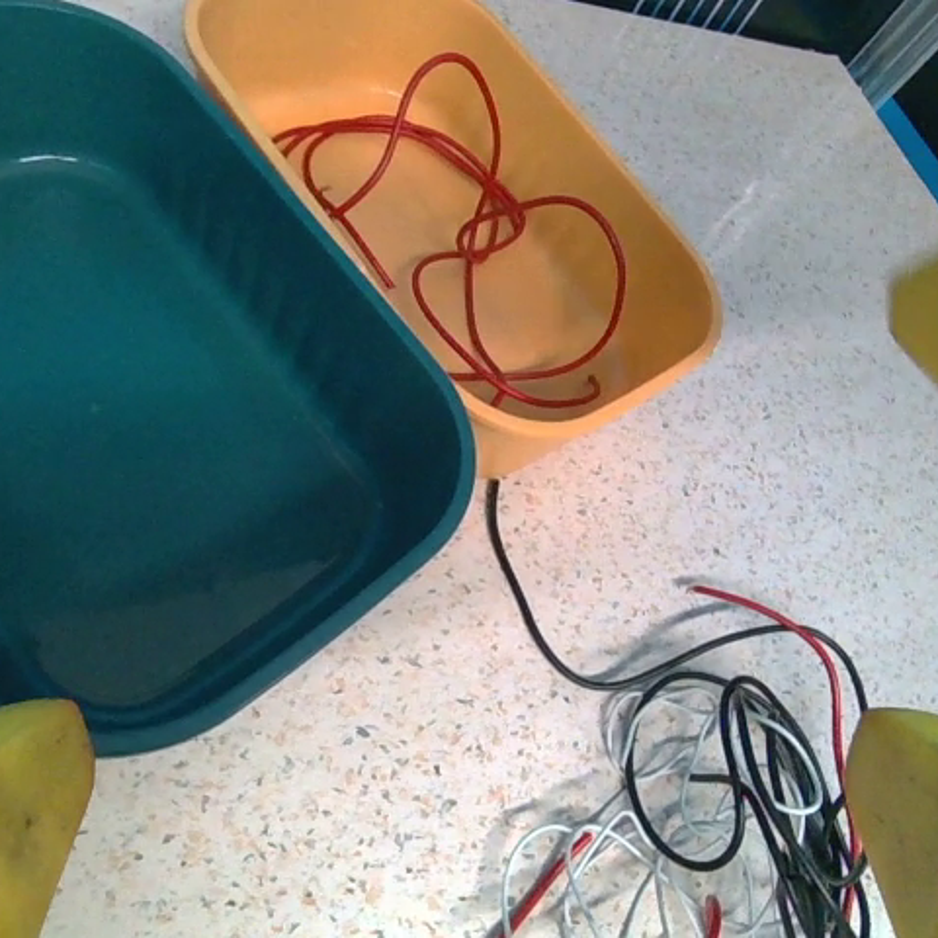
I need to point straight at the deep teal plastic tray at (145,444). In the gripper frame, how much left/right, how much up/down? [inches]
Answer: Move the gripper 4.6 inches left and 1.7 inches down.
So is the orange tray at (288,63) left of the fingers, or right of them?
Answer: Easy: left.
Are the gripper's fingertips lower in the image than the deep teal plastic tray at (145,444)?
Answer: Yes.
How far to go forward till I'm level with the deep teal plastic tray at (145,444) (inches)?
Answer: Roughly 7.0 inches.
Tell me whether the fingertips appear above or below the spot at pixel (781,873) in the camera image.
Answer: The fingertips appear above the spot at pixel (781,873) in the camera image.
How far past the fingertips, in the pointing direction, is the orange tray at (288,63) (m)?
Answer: Still 0.343 meters.
